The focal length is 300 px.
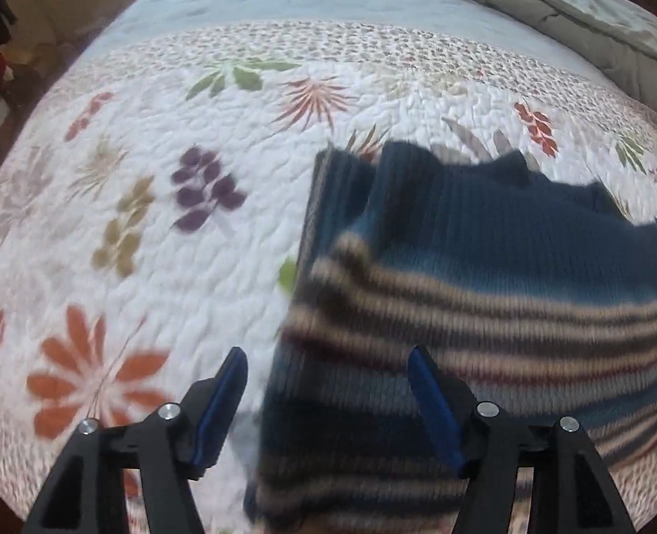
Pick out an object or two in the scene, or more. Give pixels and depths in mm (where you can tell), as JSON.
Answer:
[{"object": "small knitted sweater", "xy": [489, 301], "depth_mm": 170}, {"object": "grey duvet", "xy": [573, 2]}]

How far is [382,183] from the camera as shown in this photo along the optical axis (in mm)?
192

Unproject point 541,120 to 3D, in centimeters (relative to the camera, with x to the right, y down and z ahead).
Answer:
(27.7, -19.0, 28.5)

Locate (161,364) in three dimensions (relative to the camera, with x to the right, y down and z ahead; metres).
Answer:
(-0.114, 0.067, 0.176)

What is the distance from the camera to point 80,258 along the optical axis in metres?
0.20

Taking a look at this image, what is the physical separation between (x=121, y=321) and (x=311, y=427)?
0.16 meters

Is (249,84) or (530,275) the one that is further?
(249,84)

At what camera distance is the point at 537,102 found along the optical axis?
300 millimetres

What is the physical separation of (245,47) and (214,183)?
25.9cm

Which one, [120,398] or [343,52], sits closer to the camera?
[120,398]

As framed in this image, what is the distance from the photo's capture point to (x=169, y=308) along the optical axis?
192 millimetres

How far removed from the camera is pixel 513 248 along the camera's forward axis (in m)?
0.18

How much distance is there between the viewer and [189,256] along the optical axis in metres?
0.21

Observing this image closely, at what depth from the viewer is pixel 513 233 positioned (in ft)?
0.62

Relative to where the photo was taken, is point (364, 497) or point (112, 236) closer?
point (364, 497)

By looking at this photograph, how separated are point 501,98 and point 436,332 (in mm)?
329

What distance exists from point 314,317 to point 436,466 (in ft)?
0.36

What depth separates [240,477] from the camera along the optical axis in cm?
15.6
